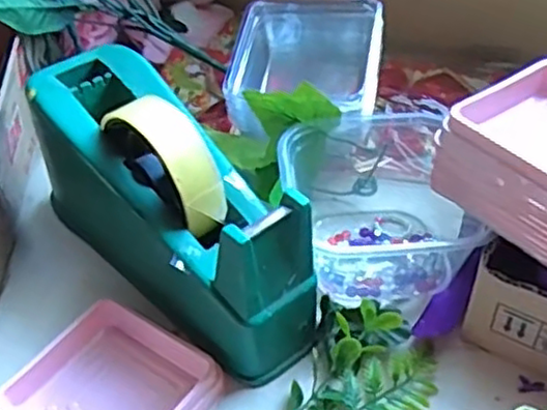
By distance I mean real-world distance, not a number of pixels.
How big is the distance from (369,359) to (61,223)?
0.759ft

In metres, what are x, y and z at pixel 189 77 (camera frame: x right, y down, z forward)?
(-0.071, -0.107, 0.594)

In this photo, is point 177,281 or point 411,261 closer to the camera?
point 177,281

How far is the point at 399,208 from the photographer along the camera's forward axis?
48.5cm

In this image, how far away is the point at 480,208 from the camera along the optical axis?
376 mm

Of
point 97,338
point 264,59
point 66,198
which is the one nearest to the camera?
point 97,338

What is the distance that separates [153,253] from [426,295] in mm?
166

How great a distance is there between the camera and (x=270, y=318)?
1.204ft

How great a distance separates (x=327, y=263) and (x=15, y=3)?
0.27 metres

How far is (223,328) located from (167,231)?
0.06 metres

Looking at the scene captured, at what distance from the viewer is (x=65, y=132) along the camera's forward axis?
1.318ft

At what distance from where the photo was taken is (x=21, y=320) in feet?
1.41

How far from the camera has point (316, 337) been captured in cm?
39.7

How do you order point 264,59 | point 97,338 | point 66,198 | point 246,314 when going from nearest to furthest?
point 246,314 < point 97,338 < point 66,198 < point 264,59

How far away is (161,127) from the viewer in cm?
37.6

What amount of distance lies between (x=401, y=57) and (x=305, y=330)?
0.29 metres

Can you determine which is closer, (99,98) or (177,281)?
(177,281)

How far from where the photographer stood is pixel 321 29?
522 mm

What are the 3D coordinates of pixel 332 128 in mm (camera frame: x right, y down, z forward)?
(37, -48, 454)

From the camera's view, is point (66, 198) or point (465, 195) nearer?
point (465, 195)

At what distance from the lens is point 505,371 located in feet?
1.28

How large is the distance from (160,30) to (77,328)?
0.789 feet

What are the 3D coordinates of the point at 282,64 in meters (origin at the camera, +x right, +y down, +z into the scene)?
(0.006, -0.104, 0.529)
